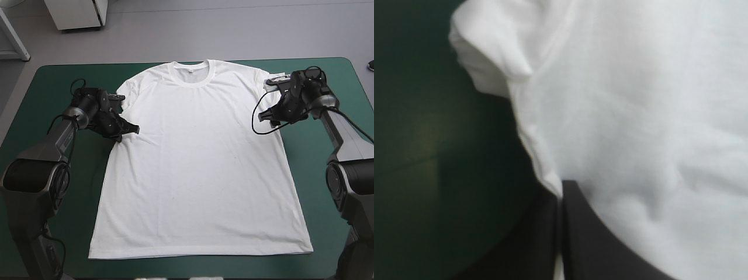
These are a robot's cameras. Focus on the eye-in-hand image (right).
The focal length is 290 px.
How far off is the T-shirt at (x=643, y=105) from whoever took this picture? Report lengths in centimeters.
12.6 cm
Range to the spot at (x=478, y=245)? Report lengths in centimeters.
13.3 cm
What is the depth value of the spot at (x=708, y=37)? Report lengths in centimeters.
12.9 cm
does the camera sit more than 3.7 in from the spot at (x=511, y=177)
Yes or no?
yes
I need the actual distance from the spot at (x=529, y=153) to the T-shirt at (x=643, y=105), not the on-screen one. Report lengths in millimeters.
53 mm
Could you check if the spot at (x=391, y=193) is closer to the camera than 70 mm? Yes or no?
no
